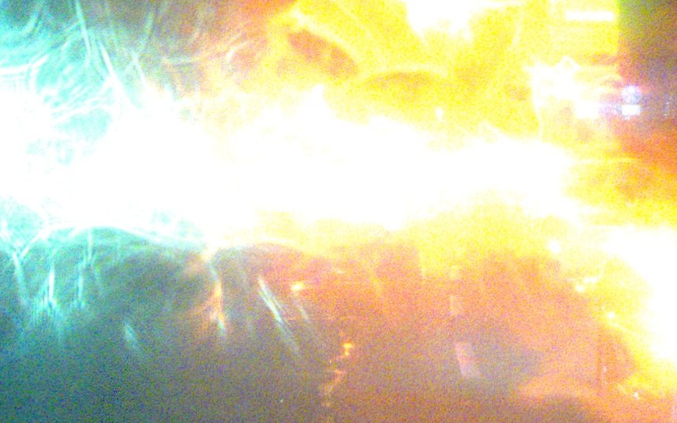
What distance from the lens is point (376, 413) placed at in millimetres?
14838

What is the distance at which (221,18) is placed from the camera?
6414 cm

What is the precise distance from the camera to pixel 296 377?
55.7ft

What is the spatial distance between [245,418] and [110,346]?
14.3ft

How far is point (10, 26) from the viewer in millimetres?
52901

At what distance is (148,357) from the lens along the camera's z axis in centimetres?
1843

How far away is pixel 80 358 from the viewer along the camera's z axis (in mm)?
18151

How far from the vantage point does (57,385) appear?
16539mm

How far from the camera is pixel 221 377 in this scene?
16.6 m

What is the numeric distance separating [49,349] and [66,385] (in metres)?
3.37

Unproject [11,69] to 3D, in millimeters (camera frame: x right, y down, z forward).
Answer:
(-6338, -2738, 53044)

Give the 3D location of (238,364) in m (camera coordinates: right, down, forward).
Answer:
(-0.68, 1.03, 18.57)

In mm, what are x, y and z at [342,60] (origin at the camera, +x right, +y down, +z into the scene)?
(91, -3523, 64232)

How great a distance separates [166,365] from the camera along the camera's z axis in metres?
18.3
